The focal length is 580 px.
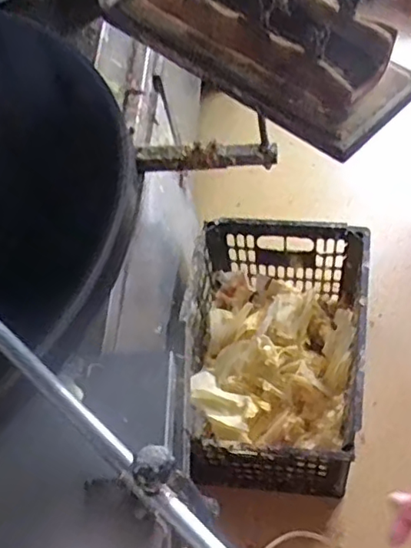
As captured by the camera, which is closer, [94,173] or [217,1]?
[217,1]

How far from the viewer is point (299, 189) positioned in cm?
155.4

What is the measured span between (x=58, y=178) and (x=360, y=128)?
0.61 m

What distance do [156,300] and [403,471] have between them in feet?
2.04

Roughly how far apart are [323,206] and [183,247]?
594mm

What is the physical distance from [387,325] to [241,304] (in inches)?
13.69

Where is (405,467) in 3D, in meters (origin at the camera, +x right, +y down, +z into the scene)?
(0.422, 0.410, 1.145)

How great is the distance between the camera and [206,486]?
1.14 metres

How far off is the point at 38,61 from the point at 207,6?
353 millimetres

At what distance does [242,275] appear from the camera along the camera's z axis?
125.6 centimetres

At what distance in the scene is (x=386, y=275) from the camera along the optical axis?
131.8 cm

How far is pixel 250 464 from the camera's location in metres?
1.03

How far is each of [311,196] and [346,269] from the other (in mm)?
430

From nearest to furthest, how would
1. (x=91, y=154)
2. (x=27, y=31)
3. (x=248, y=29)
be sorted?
(x=248, y=29) < (x=27, y=31) < (x=91, y=154)

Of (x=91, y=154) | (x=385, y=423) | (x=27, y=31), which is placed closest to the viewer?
(x=27, y=31)

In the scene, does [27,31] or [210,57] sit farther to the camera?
[27,31]

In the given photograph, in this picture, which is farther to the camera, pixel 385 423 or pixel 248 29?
pixel 385 423

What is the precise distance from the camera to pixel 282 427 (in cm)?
102.4

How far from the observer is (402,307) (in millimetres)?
1299

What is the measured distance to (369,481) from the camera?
3.657 feet

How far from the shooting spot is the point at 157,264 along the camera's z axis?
1.07 meters

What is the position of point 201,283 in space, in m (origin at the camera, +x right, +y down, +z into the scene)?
(-0.003, 0.026, 1.149)

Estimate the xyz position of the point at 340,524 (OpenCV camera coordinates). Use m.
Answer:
(0.263, 0.491, 1.056)
